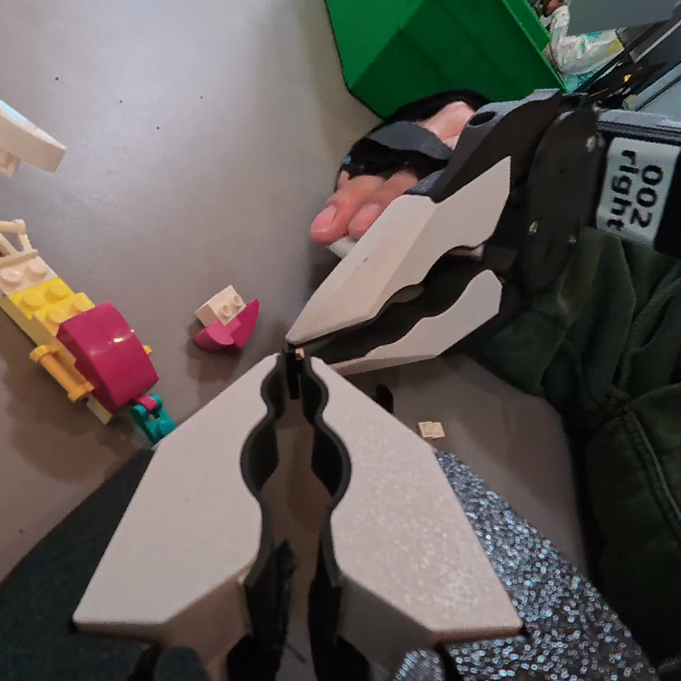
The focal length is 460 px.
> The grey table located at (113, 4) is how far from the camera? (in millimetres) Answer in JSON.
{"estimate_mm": 224}
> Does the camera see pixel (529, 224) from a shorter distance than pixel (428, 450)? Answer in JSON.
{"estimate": false}
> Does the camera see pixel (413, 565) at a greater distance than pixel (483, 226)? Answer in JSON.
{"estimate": false}
